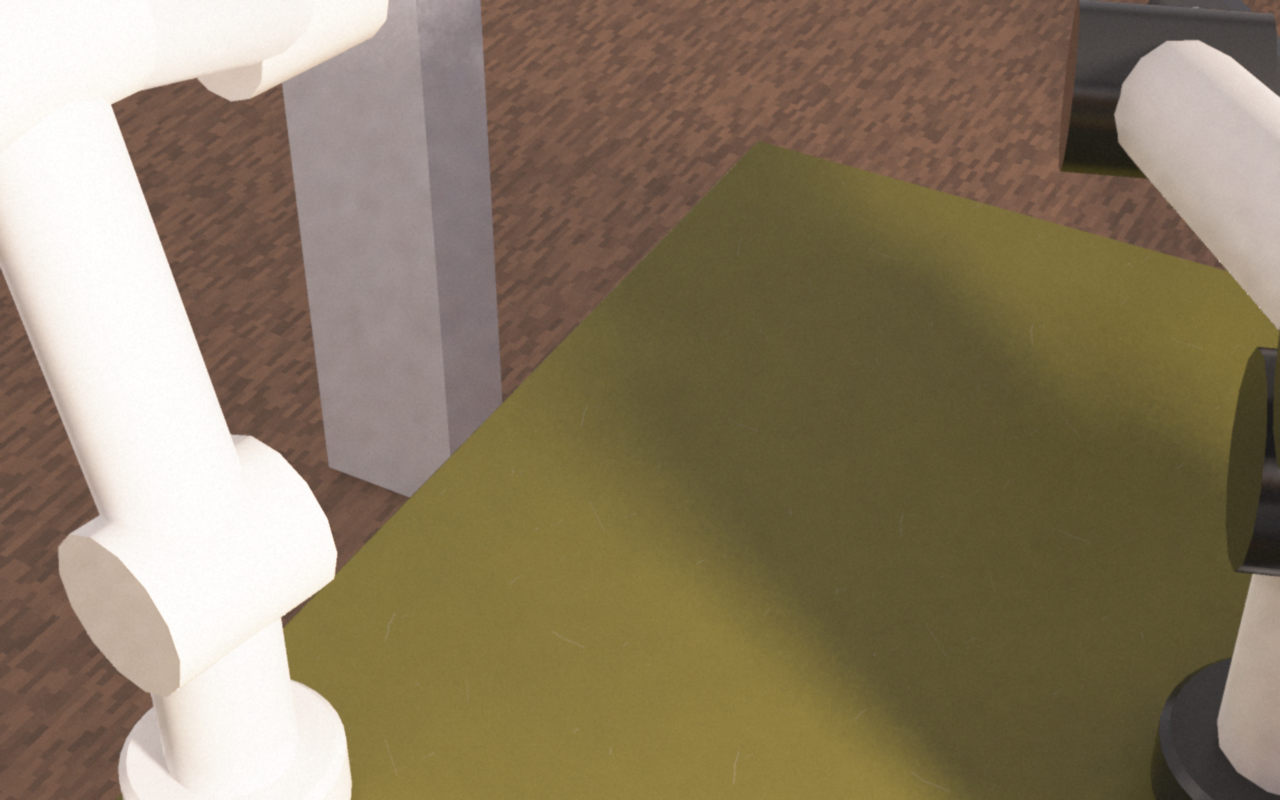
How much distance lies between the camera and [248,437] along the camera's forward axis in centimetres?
85.0

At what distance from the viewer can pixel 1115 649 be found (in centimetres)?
100.7

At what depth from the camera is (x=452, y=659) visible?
1.003 metres

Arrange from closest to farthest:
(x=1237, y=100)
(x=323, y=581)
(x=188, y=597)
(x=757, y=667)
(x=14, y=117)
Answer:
1. (x=14, y=117)
2. (x=188, y=597)
3. (x=323, y=581)
4. (x=1237, y=100)
5. (x=757, y=667)

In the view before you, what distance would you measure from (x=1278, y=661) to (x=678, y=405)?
39.9cm

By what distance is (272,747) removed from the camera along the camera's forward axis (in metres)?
0.885

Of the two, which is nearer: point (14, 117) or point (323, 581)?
point (14, 117)

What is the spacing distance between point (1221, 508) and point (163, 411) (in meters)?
0.568

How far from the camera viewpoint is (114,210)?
76.0cm

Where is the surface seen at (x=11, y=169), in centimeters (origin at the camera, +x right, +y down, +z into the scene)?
(-22.1, -8.1, 74.0)

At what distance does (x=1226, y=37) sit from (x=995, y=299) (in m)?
0.247

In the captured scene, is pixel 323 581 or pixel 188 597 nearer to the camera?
pixel 188 597

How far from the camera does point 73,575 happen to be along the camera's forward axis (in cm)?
83.2

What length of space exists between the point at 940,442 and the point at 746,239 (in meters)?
0.219

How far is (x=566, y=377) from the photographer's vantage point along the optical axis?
3.861 feet

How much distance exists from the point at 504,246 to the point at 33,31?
1.911 m

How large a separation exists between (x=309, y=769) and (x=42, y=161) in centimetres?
30.0

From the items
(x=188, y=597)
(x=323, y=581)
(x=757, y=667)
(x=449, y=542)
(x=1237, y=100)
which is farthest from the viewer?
(x=449, y=542)

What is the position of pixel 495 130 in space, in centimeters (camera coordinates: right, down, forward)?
(-19.6, -36.5, 284.7)

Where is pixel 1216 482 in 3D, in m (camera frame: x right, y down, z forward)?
(0.303, 0.043, 1.104)

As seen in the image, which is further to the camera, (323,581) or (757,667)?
(757,667)

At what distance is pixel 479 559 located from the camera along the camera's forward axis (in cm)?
105.8

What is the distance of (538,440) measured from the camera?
1.133 m
